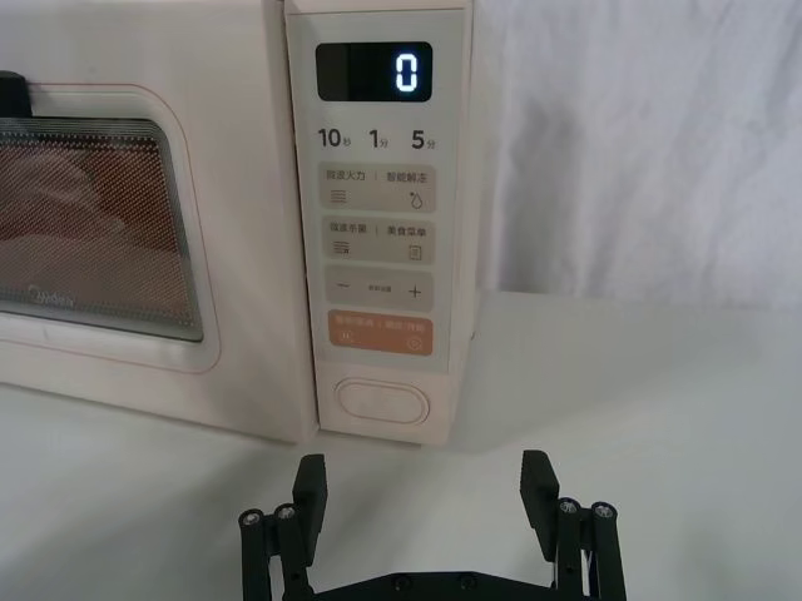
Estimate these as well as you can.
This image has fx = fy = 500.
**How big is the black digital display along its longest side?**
5.1cm

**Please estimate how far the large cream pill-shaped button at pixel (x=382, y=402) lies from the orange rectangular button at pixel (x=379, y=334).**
4.6cm

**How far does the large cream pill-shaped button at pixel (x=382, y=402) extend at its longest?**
5.6cm

